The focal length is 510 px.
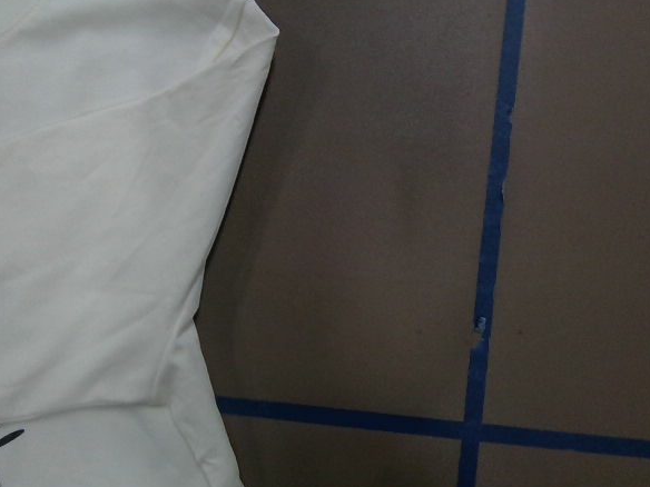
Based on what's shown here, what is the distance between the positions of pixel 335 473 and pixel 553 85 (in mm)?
245

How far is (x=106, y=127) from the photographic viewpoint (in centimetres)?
29.5

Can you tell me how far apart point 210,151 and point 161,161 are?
2.9cm

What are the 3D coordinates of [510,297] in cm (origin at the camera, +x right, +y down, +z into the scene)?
(10.1, 2.9, 28.0)

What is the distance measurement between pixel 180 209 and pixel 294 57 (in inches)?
4.20

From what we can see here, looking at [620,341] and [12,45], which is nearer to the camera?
[620,341]

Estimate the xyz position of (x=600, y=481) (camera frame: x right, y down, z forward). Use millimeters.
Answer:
(150, 130, 279)

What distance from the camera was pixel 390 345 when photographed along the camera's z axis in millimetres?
285

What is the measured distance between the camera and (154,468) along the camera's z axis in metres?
0.29

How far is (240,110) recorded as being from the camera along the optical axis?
0.28m

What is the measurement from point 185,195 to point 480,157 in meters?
0.17

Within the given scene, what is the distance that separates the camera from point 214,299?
291 millimetres

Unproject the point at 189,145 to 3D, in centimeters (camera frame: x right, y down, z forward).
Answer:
(-7.6, -5.6, 29.2)

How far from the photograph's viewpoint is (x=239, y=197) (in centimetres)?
29.0

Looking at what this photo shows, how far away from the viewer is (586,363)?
27.8 cm

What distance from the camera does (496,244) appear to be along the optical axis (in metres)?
0.28

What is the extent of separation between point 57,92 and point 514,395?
1.012 feet

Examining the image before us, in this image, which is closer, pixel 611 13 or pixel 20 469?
pixel 611 13

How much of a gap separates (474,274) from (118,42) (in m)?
0.24

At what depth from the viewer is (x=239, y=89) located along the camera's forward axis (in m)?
0.28
